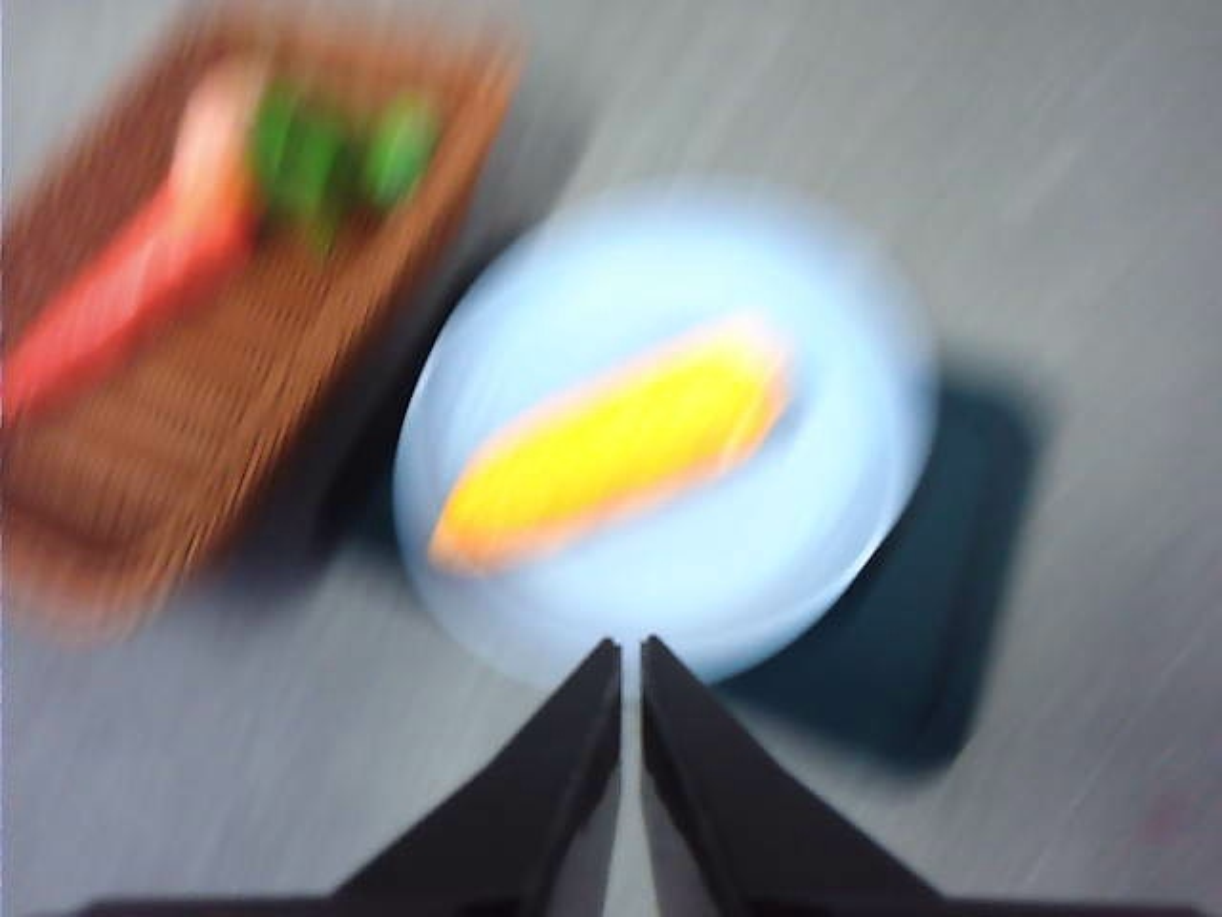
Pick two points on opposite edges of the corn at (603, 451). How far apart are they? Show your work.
Physical size ≈ 14.6 cm
Edges: (433, 532), (784, 366)
Apparent size = √((784 − 433)² + (532 − 366)²) = 388 px
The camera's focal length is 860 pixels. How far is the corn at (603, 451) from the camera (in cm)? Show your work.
Distance = focal length × physical size ÷ apparent size = 860 × 14.6 ÷ 388 = 32.4 cm
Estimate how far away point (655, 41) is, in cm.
48.7
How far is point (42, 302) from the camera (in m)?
0.42
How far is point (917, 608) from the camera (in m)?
0.31
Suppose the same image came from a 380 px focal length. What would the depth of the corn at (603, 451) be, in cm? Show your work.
Distance = focal length × physical size ÷ apparent size = 380 × 14.6 ÷ 388 = 14.3 cm
